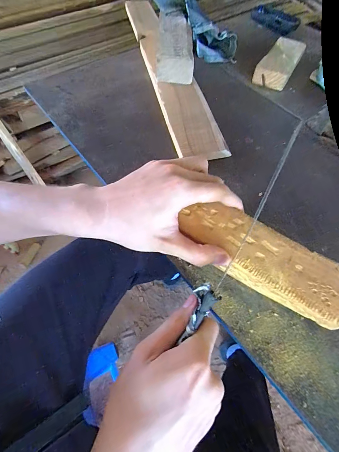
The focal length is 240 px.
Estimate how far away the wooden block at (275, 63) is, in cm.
45.5
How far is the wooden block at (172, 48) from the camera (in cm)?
42.3
